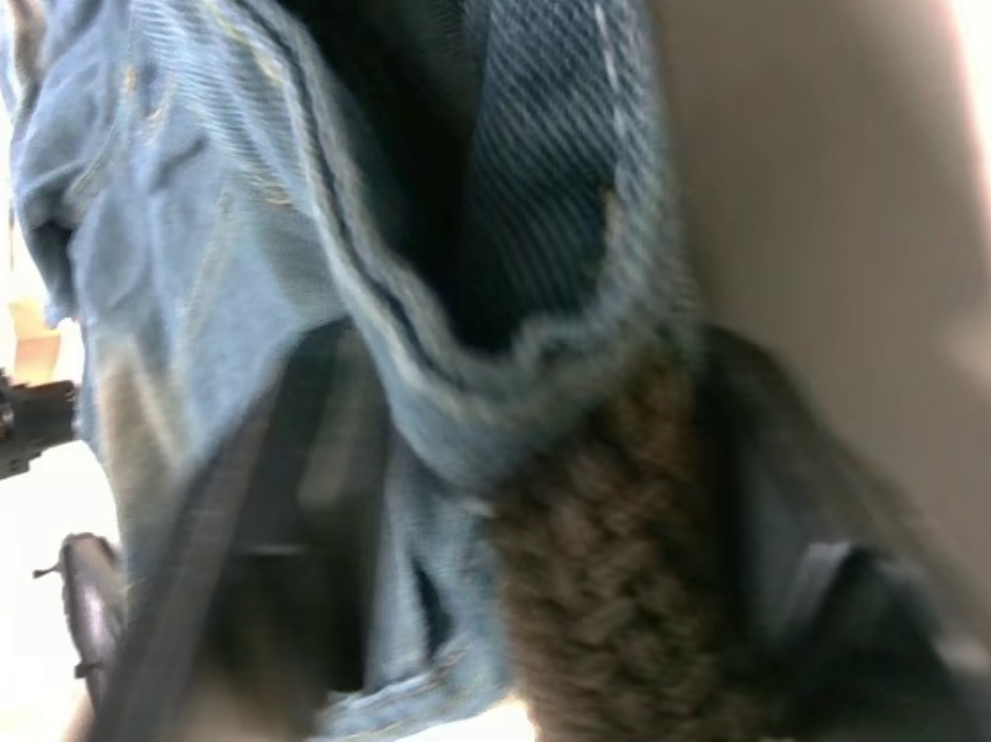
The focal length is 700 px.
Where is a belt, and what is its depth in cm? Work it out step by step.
Pixel: (611, 600)
Opposite edges: (503, 597), (714, 541)
Size in the image = sqrt((714 - 503)**2 + (597 - 541)**2) = 218 px
Physical size ~ 2.1 cm
Distance from the camera = focal length * physical size / size in the image = 700 * 2.1 / 218 = 6.7 cm
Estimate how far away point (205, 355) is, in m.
0.18
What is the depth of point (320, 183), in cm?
6.8
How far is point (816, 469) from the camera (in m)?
0.06
